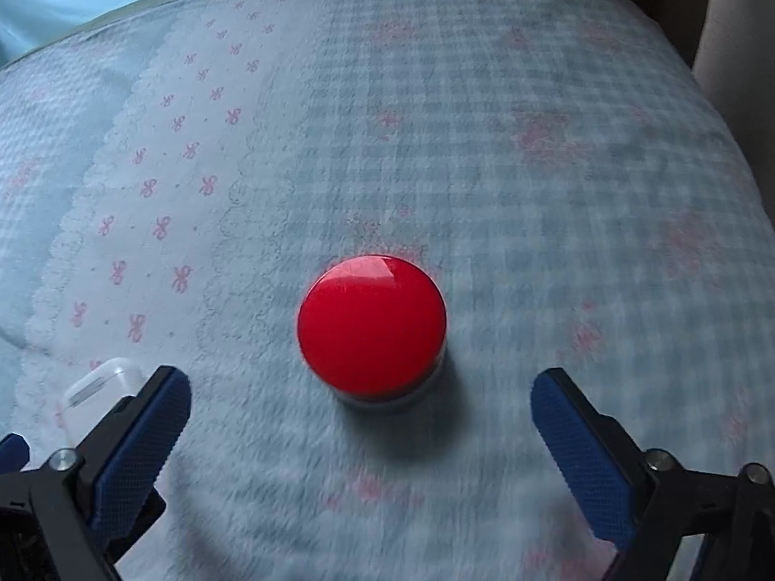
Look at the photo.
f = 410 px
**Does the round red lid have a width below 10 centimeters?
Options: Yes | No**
Yes

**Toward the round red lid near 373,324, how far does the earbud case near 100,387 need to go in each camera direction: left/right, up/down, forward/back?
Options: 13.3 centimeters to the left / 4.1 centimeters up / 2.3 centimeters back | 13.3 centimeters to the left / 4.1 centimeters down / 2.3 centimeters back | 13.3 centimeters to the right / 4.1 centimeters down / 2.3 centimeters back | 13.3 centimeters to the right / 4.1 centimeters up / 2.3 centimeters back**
13.3 centimeters to the right / 4.1 centimeters up / 2.3 centimeters back

